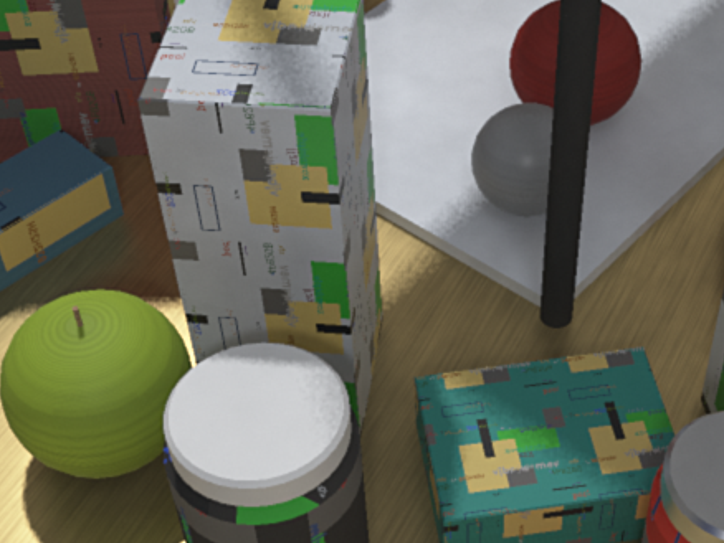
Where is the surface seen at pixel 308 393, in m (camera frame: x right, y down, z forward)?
(-0.020, 0.045, 0.498)

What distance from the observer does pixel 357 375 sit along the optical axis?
599 millimetres

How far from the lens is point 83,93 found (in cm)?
74.0

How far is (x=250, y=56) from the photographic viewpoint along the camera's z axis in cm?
50.9

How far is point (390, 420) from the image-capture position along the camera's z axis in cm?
63.0

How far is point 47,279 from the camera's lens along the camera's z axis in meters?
0.707

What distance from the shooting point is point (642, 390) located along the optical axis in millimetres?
590

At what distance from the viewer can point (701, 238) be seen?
0.703 m

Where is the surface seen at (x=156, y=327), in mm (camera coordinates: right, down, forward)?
(-89, 24, 588)

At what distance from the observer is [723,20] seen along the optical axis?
2.694ft

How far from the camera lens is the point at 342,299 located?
0.555 metres
